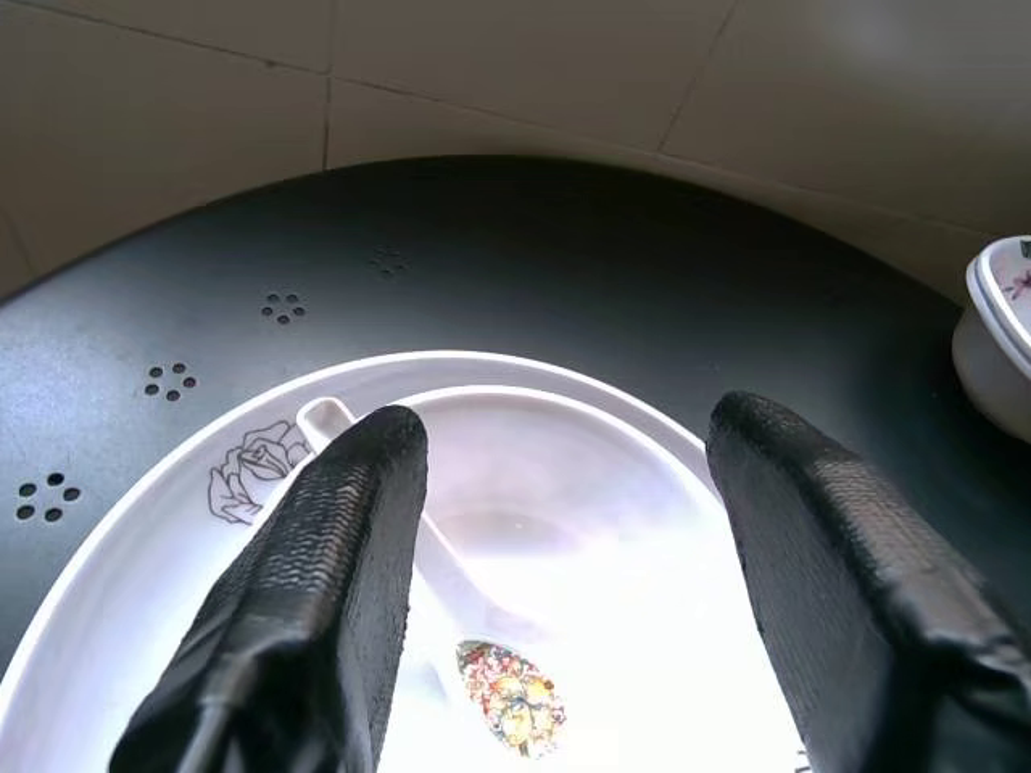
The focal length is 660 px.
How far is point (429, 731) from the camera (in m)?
0.164
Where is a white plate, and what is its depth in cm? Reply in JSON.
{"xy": [105, 632], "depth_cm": 15.4}
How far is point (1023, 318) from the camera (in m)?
0.346
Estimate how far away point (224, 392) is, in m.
0.231
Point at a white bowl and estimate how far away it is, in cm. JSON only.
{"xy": [993, 330], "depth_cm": 28.7}
